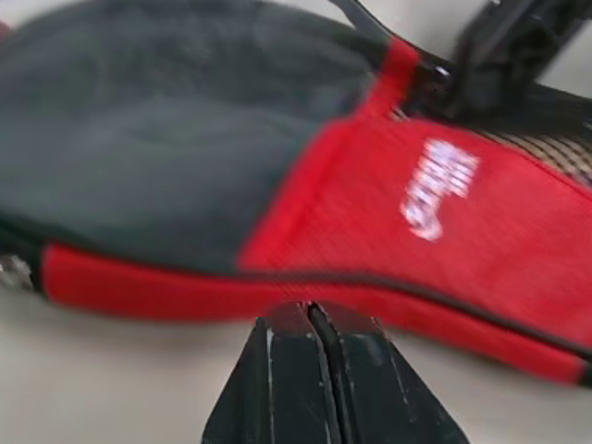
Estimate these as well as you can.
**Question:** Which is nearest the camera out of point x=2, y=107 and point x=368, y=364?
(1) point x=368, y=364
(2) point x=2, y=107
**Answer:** (1) point x=368, y=364

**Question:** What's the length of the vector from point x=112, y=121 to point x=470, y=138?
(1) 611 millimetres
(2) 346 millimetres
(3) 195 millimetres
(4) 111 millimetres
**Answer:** (4) 111 millimetres

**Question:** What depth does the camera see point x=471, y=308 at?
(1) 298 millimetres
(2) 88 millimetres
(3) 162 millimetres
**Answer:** (3) 162 millimetres

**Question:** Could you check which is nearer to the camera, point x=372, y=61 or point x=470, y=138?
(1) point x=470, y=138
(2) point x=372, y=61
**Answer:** (1) point x=470, y=138

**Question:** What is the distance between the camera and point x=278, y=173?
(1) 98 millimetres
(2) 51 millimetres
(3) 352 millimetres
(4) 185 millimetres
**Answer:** (4) 185 millimetres

